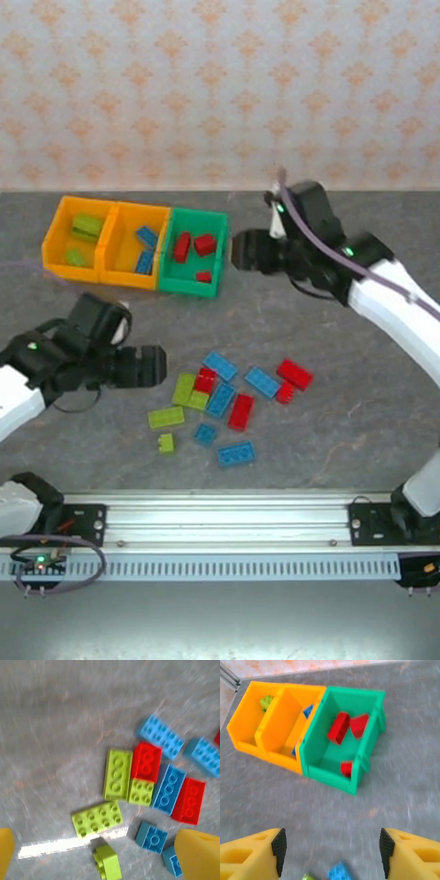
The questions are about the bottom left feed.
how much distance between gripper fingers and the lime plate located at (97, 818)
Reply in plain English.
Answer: Close to 5.6 inches.
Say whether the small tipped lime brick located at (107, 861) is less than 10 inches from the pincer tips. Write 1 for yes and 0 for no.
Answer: 1
